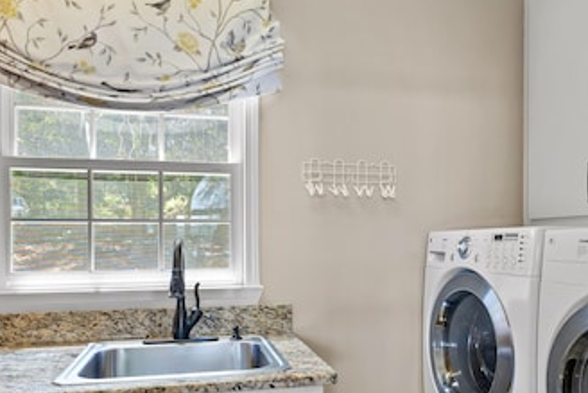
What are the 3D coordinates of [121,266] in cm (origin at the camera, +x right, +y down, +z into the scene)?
(-66, 27, 195)

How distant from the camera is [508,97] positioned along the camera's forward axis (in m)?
2.26

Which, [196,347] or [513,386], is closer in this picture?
[513,386]

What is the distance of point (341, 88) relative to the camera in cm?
210

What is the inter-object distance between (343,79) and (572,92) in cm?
86

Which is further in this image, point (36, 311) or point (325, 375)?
point (36, 311)

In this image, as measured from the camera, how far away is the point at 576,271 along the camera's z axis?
4.15 feet

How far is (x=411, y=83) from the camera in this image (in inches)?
85.3

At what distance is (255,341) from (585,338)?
41.4 inches

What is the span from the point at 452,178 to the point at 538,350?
94 cm

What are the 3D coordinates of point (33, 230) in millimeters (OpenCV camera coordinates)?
(-960, 133, 1894)

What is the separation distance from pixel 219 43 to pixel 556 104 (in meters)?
1.31

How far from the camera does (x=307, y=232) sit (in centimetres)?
203

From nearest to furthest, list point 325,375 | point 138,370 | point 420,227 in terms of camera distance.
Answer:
point 325,375 < point 138,370 < point 420,227

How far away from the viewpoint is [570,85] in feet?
6.33

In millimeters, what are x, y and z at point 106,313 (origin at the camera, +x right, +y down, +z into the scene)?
(-684, 432, 1843)

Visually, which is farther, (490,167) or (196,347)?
(490,167)

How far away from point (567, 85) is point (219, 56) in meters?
1.30

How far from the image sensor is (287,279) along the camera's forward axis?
200cm

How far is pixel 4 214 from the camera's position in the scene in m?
1.87

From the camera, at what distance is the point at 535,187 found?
2.12 m

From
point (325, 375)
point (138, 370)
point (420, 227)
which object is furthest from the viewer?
point (420, 227)

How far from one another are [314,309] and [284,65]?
97 centimetres
